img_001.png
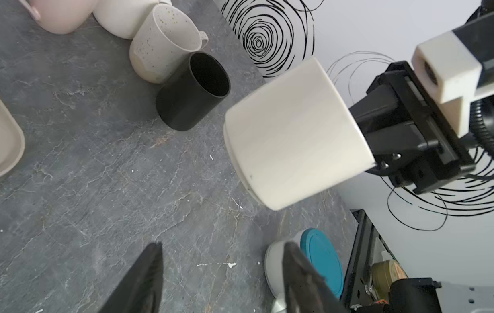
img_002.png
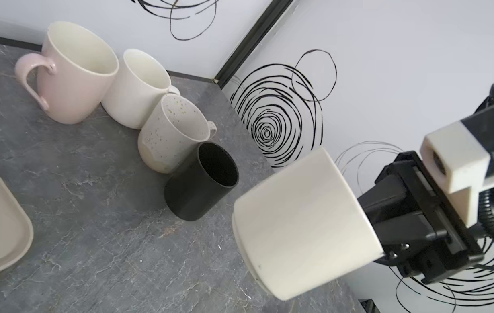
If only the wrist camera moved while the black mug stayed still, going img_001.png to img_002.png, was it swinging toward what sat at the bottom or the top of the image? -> the top
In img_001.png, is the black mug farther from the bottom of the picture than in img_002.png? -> yes
